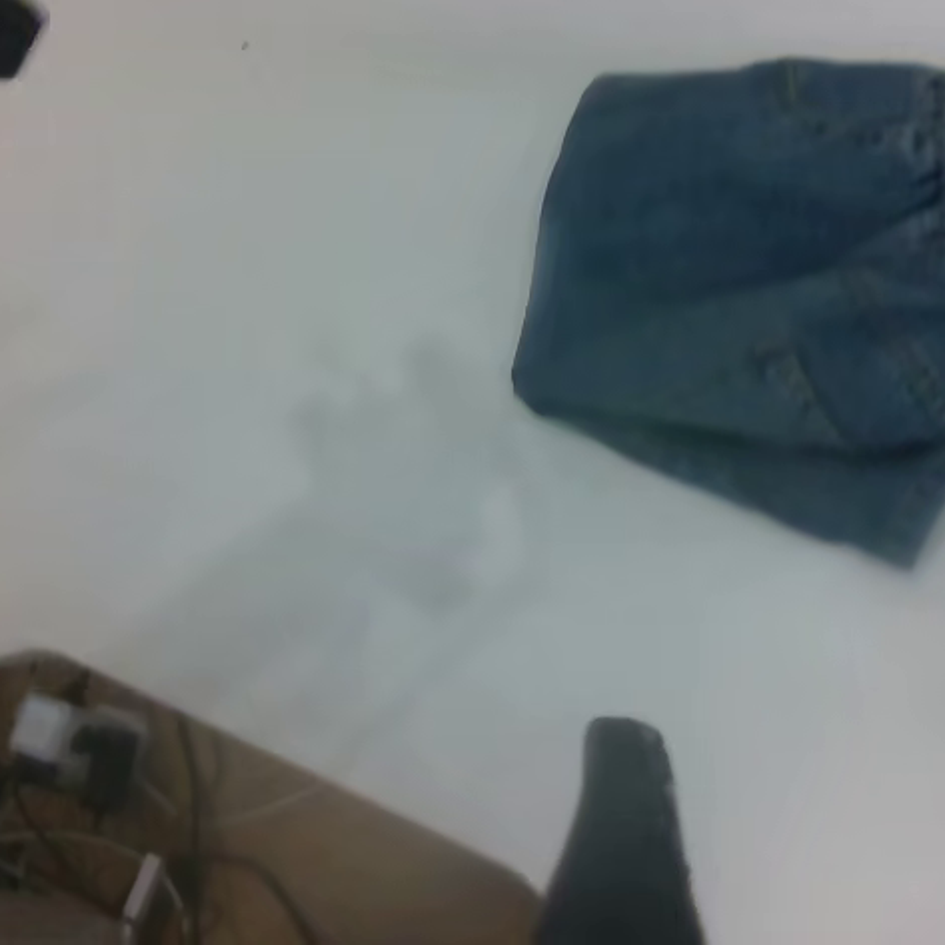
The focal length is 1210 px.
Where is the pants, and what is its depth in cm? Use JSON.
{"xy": [796, 326], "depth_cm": 63.1}
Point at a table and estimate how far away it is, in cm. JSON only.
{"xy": [258, 286], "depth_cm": 78.2}
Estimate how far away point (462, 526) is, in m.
0.673
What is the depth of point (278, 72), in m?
0.842
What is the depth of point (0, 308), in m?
0.849
